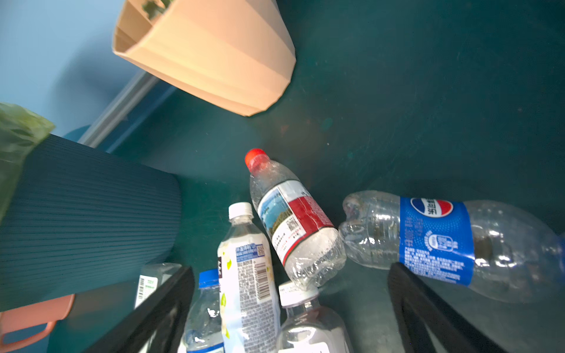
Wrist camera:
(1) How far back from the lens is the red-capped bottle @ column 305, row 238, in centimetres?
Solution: ~17.4 cm.
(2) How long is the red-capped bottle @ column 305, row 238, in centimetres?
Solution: ~16.7 cm.
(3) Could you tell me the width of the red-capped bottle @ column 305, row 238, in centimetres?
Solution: ~5.8 cm.
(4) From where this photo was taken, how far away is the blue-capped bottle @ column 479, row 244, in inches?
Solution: ~4.9 in.
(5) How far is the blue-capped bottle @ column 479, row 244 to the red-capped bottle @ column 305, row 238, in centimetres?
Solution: ~11.7 cm.
